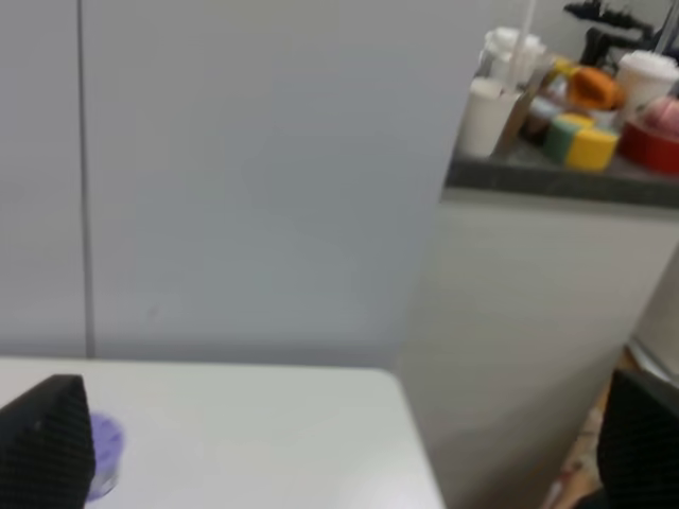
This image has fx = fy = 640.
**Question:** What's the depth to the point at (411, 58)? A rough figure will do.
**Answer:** Roughly 25 in.

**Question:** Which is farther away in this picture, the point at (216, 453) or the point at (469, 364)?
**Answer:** The point at (469, 364).

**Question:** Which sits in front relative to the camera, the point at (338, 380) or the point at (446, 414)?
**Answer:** The point at (338, 380).

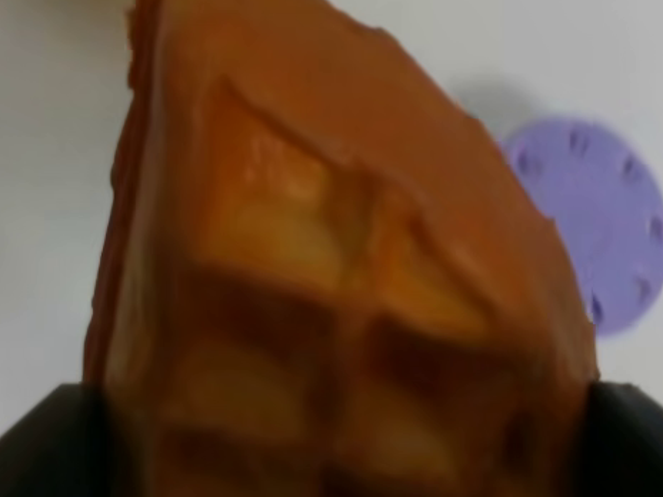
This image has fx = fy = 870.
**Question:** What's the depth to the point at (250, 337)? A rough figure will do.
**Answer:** Roughly 4 in.

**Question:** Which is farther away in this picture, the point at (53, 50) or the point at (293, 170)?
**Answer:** The point at (53, 50).

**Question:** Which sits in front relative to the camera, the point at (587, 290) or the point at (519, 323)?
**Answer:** The point at (519, 323).

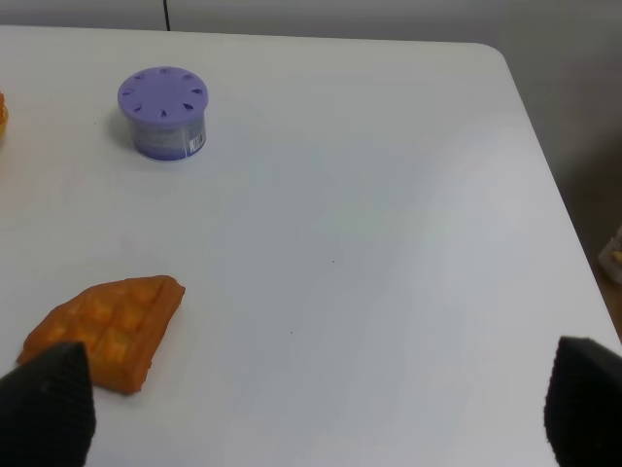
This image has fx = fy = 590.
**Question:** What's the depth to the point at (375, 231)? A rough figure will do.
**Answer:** Roughly 20 in.

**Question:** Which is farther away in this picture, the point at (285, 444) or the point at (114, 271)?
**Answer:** The point at (114, 271).

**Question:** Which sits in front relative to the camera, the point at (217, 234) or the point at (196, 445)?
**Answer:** The point at (196, 445).

